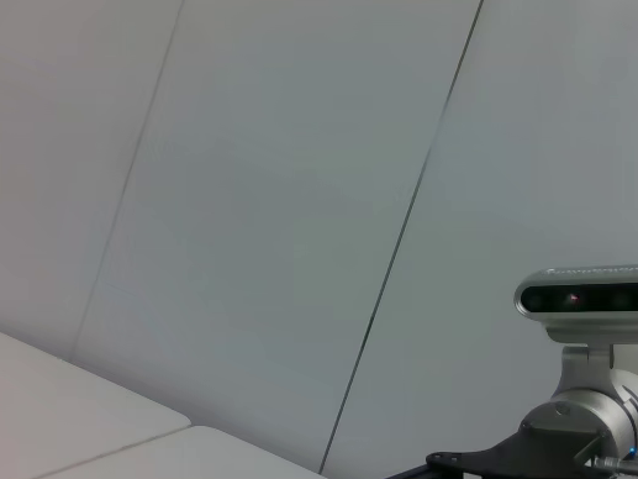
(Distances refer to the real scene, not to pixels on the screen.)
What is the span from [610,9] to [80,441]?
0.728 metres

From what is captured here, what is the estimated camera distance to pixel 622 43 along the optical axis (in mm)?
849

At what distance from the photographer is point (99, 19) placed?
1.015m

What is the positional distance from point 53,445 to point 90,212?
1.256 ft

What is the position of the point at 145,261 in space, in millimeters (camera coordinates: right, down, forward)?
(-231, 29, 989)

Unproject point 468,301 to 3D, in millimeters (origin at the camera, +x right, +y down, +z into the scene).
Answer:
(172, 72, 876)

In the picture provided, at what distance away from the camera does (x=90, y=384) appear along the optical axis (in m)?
0.937

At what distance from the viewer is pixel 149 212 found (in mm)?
989

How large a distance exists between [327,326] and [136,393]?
277mm

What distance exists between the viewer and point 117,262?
999 mm

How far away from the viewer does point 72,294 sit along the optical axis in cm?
101.5

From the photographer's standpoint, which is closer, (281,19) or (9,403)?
(9,403)

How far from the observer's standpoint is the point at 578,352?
50.9 cm

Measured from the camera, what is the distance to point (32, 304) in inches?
40.54

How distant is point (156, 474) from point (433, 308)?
0.367 meters

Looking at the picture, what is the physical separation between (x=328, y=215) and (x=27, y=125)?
0.449m

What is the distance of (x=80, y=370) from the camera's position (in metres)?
0.982

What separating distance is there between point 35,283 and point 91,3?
1.277 feet

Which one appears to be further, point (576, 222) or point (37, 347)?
point (37, 347)

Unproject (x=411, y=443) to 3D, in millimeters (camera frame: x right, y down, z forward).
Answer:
(109, 241, 886)

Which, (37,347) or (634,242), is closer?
(634,242)
